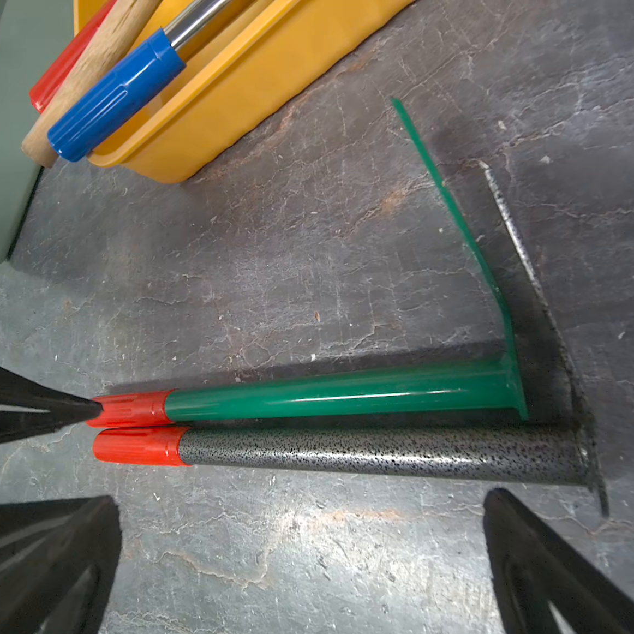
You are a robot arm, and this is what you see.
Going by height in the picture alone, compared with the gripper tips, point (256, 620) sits lower.
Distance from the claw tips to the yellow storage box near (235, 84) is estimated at 9.5 inches.
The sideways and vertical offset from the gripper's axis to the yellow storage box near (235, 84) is 1.7 inches left and 4.2 inches up.
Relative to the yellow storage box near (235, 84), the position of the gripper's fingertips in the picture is lower.
